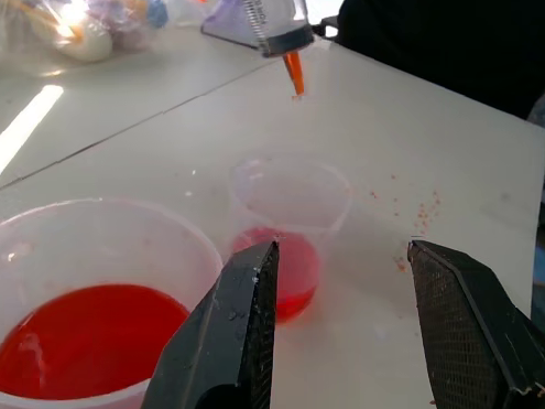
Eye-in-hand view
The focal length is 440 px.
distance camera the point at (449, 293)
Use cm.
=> about 7.6 cm
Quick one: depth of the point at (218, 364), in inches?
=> about 2.4 in
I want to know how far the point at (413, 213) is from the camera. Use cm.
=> about 39.5 cm
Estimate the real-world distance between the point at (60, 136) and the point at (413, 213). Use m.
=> about 0.322 m
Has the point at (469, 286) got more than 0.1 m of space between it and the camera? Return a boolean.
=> false
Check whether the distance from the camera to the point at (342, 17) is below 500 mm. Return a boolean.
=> false
